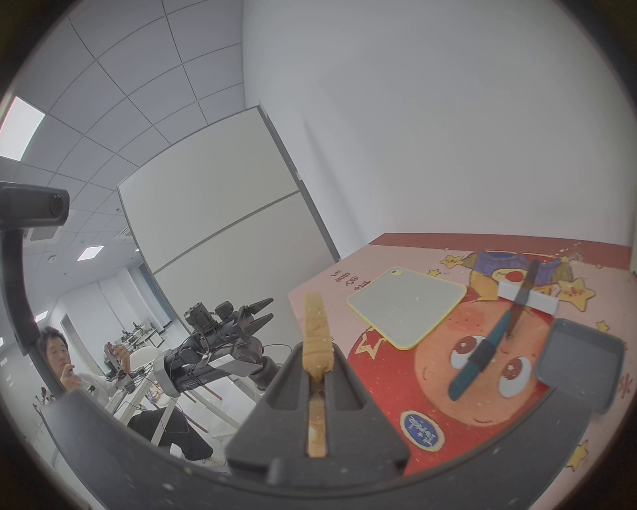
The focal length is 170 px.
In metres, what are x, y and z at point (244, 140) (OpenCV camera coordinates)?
(-0.403, -0.610, 0.769)

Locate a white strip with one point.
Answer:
(543, 303)

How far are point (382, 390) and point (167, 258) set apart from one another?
101.0cm

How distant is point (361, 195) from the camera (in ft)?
2.929

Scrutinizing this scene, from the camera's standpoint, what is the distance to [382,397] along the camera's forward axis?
0.646 feet

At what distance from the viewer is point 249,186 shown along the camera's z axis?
81.0 centimetres

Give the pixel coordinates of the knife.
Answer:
(487, 346)

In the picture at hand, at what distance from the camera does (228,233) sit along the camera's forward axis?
0.797 metres

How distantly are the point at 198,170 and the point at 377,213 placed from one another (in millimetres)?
961

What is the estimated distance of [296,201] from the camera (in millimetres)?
899

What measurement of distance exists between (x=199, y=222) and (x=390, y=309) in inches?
35.18

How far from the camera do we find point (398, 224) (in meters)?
0.753

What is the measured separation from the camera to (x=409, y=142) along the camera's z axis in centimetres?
47.2

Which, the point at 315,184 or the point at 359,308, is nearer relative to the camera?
the point at 359,308

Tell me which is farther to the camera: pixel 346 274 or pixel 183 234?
pixel 183 234

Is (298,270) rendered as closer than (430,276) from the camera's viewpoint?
No

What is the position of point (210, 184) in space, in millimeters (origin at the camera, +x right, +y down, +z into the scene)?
(-550, -353, 741)

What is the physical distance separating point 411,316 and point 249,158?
0.967 meters

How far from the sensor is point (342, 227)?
4.385 feet
